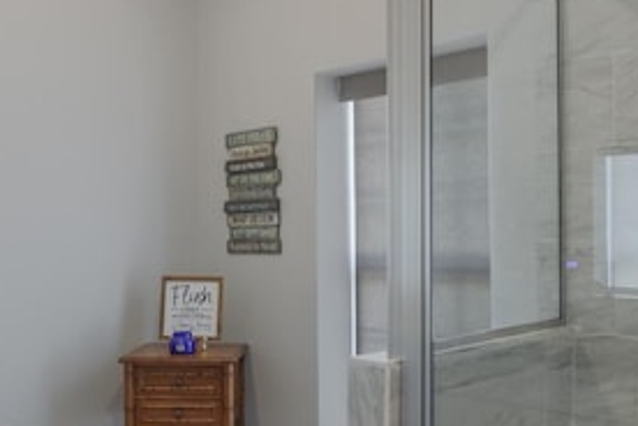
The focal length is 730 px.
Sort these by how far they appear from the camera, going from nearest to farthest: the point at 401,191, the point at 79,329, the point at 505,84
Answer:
the point at 401,191
the point at 505,84
the point at 79,329

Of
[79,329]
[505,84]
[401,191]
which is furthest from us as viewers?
[79,329]

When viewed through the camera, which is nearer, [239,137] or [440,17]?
[440,17]

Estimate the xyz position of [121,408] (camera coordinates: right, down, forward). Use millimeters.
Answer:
(-905, 896, 3268)

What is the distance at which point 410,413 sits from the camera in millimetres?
1695

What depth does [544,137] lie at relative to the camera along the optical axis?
2.20 metres

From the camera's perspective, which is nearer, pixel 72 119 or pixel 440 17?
pixel 440 17

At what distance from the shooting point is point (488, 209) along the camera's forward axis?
200cm

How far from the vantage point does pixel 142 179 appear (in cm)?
339

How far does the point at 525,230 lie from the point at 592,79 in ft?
1.64

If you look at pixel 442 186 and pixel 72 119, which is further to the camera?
pixel 72 119

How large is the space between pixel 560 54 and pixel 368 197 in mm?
1135

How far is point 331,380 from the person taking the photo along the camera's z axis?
3115mm

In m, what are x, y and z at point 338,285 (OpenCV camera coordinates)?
(0.08, 0.32, 3.17)

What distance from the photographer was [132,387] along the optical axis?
299cm

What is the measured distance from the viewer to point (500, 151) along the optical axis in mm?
2059

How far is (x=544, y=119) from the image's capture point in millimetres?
2210

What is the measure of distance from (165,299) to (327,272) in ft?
2.55

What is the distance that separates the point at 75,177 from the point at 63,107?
296mm

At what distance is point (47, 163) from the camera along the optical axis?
3050 mm

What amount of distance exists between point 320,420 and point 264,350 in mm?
424

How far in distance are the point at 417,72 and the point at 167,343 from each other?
201cm

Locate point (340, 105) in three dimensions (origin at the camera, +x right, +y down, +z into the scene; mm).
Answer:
(93, -458, 3191)
